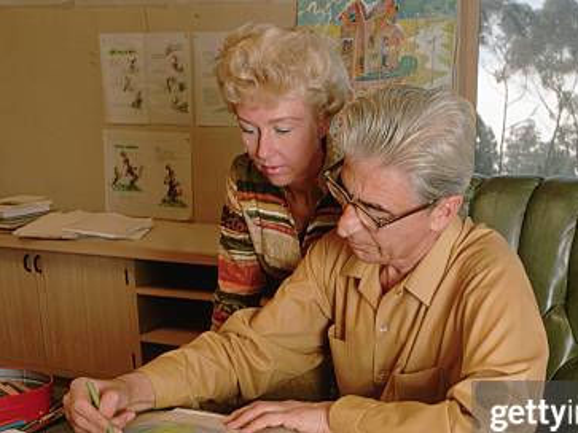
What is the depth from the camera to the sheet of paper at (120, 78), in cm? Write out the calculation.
Edges: (120, 33), (126, 124)
True size across the view ≈ 37.8 cm
Size in pixels = √((126 − 120)² + (124 − 33)²) = 91 px
Focal length ≈ 800 px
Depth = focal length × true size / size in pixels = 800 × 37.8 / 91 = 332.3 cm
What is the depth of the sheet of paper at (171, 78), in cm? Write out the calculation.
Edges: (168, 32), (169, 124)
True size across the view ≈ 37.0 cm
Size in pixels = √((169 − 168)² + (124 − 32)²) = 92 px
Depth = focal length × true size / size in pixels = 800 × 37.0 / 92 = 321.7 cm
